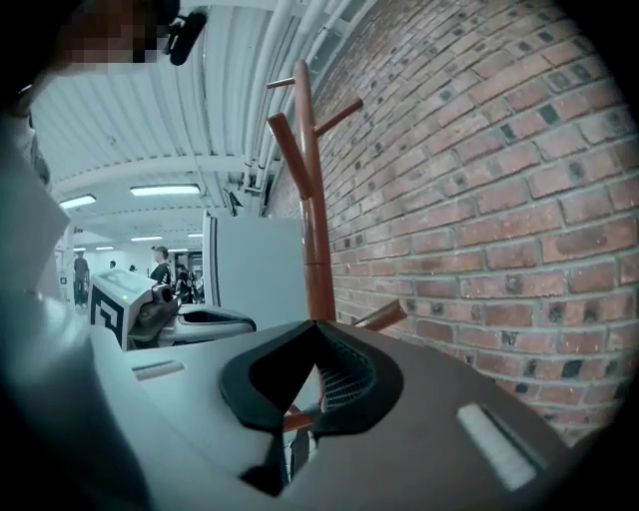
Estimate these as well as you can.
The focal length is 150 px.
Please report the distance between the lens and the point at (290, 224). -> Approximately 0.752 m.
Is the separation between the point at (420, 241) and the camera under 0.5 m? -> Yes
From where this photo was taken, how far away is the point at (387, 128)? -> Looks like 0.388 m.
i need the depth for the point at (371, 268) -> Roughly 0.521 m.
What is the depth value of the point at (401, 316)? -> 0.111 m, roughly.
